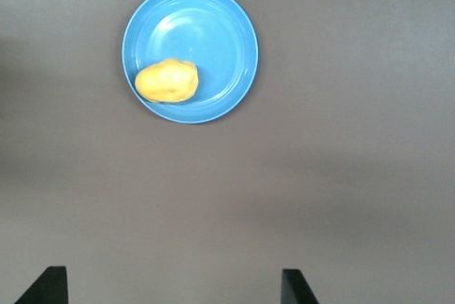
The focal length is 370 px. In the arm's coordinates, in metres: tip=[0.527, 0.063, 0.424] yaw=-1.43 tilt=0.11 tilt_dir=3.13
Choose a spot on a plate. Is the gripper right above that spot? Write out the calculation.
Plate: pixel (187, 22)
Where the gripper would land: (196, 124)
Offset right in the image ≈ -0.010 m
Offset up in the image ≈ 0.151 m
Image right, in the arm's axes = (cos(yaw), sin(yaw)) = (cos(-1.43), sin(-1.43)) = (0.140, -0.990)
Image up, in the arm's axes = (-sin(yaw), cos(yaw)) = (0.990, 0.140)
Move = offset right × image right + offset up × image up = -0.010 × (0.140, -0.990) + 0.151 × (0.990, 0.140) = (0.148, 0.031) m
New position = tip + move = (0.527, 0.063) + (0.148, 0.031) = (0.675, 0.094) m
Length of the move = √(0.148² + 0.031²) = 0.151 m
Lined up (within 0.02 m)? 0.151 ≥ 0.02, so no
